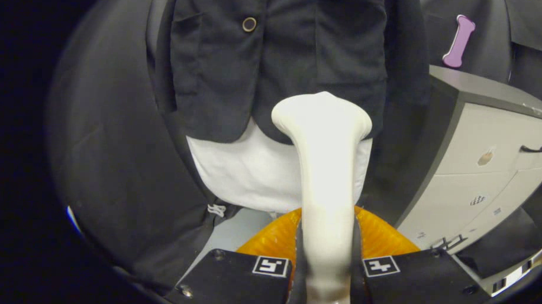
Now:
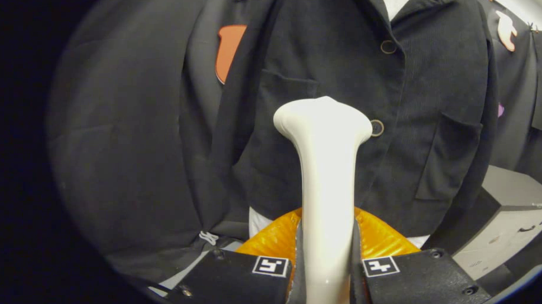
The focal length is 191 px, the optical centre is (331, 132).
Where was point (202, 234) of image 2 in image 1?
[209, 207]
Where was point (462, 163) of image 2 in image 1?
[369, 37]
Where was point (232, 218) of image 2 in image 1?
hidden
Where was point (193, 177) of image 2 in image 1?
[183, 150]
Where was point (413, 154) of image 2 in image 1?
[296, 37]
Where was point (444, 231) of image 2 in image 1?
[410, 142]
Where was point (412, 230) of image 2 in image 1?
hidden
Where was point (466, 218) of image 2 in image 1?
[427, 119]
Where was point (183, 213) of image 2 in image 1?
[185, 189]
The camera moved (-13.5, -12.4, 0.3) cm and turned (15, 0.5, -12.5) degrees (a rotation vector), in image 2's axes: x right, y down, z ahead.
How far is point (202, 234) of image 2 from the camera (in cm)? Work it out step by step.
Same point in image 1: (209, 207)
Lens distortion: too large to triangulate
Depth by eye: about 87.6 cm
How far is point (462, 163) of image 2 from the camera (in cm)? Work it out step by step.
Same point in image 1: (369, 37)
Lens distortion: too large to triangulate
Depth by eye: about 24.6 cm
